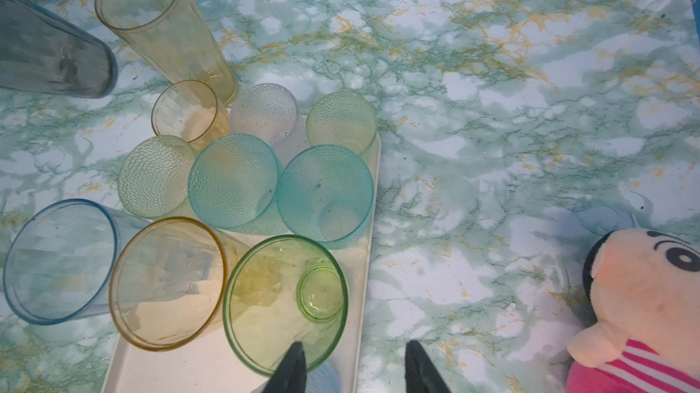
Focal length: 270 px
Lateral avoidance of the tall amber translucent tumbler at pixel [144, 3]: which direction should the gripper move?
right
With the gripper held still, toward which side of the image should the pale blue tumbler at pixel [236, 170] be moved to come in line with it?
right
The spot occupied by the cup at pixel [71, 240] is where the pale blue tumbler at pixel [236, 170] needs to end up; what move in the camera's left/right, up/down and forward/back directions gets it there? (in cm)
left: 11.2, down: 5.3, back: 2.7
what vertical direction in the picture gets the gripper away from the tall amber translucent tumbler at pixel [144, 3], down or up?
down
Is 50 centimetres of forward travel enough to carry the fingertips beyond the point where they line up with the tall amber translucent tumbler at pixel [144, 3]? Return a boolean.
true
